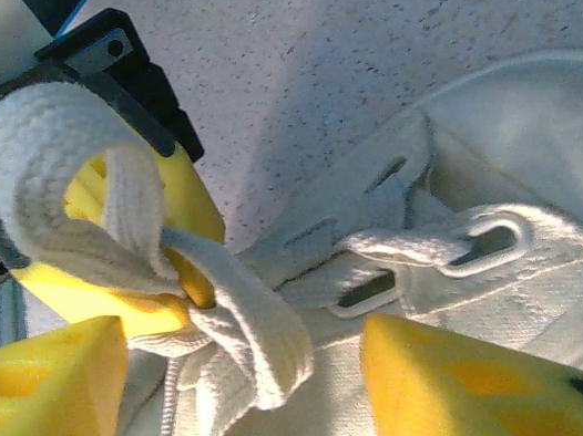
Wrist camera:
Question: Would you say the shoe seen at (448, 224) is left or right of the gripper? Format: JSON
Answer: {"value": "right"}

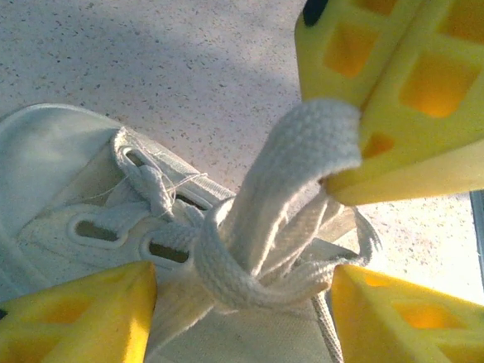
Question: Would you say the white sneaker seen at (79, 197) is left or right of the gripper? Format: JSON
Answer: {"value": "left"}

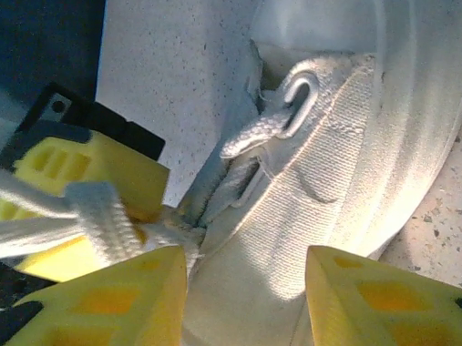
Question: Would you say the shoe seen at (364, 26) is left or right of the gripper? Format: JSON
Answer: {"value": "right"}

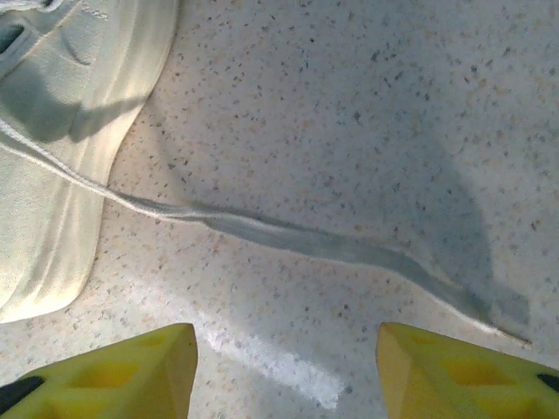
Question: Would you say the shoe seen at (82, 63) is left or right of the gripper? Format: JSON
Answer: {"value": "left"}

